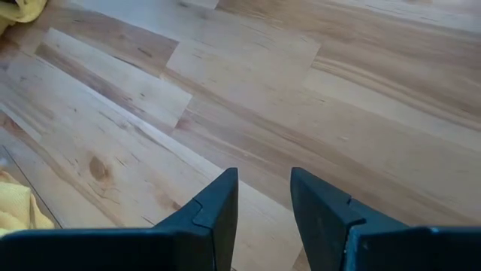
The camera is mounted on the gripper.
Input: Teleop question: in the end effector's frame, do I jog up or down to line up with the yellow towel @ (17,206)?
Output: To aim directly at the yellow towel @ (17,206), the end effector must shift, in its own frame, down.
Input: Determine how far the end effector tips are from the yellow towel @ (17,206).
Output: Right now, the yellow towel @ (17,206) is 24.9 cm from the gripper tips.
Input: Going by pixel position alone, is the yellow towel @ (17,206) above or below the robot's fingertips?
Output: In the frame, the yellow towel @ (17,206) is below the robot's fingertips.
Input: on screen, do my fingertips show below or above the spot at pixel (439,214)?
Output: In the picture, the fingertips are above the spot at pixel (439,214).
